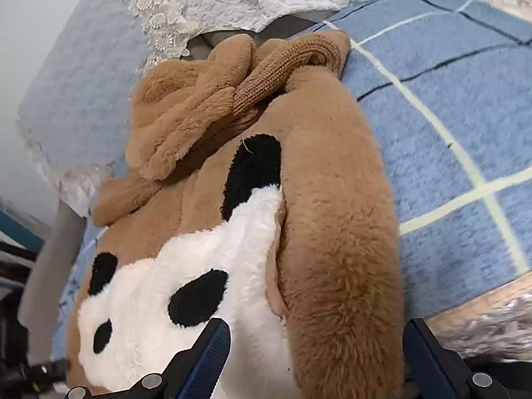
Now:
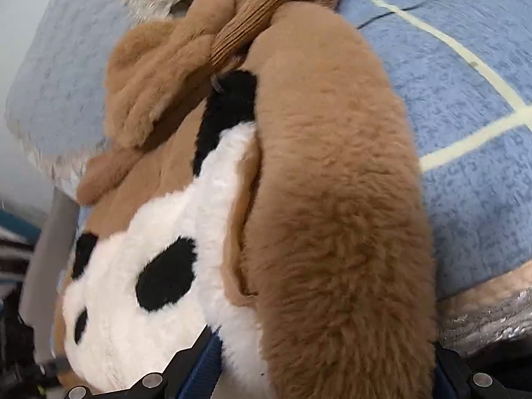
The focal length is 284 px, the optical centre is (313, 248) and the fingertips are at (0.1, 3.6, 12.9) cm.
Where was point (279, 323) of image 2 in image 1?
[304, 331]
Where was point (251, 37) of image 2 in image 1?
[269, 94]
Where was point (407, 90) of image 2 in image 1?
[396, 166]
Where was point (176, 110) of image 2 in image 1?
[197, 152]
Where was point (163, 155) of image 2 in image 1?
[185, 192]
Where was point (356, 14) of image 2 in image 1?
[360, 78]
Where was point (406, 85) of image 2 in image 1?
[396, 161]
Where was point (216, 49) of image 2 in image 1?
[238, 101]
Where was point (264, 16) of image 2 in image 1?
[282, 76]
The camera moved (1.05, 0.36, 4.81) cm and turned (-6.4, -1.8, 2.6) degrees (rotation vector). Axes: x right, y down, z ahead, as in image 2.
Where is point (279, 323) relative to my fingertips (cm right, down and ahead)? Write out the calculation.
Match in image 1: (304, 331)
Lens distortion: small
With the camera's turn undone = (304, 331) rotated by (6.4, 1.8, -2.6) degrees = (316, 298)
Disparity in x = 316 - 279 = 37 px
Pixels from centre = 316 - 313 = 3 px
Depth = (focal length * move right - pixels from centre * move ahead) / disparity = (284 * 1.05 - 3 * 4.81) / 37 = (298.2 - 14.43) / 37 = 283.77 / 37 = 7.7 cm
Right of the camera = (x - centre x) * depth / focal length = (279 - 313) * 7.7 / 284 = -0.9 cm
Down from the camera = (y - centre y) * depth / focal length = (323 - 248) * 7.7 / 284 = 2.0 cm
From the fingertips = (right, down, depth) - fingertips = (-0.9, 2.0, 7.7) - (0.1, 3.6, 12.9) = (-1.0, -1.6, -5.2) cm
Between the fingers? no
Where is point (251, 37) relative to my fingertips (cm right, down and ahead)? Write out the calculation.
Match in image 1: (269, 94)
Lens distortion: too large to triangulate
Depth by eye: about 20.2 cm
Right of the camera: about -5.7 cm
Down from the camera: about -19.3 cm
From the fingertips = (right, down, depth) - fingertips = (-5.7, -19.3, 20.2) - (0.1, 3.6, 12.9) = (-5.8, -22.9, 7.3) cm
Between the fingers? no
